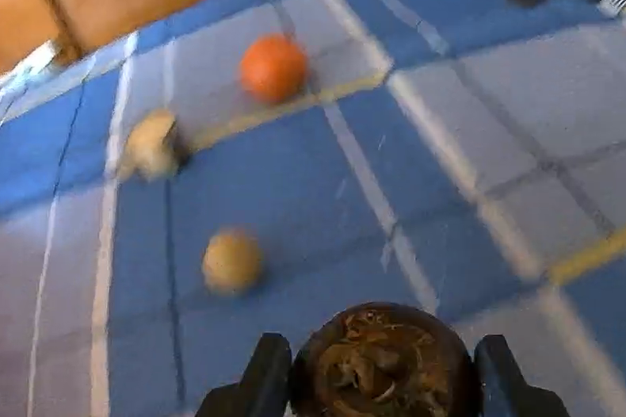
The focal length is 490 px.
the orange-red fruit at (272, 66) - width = 1.5 inches.
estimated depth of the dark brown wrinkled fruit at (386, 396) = 4.0 inches.
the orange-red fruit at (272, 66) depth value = 9.8 inches.
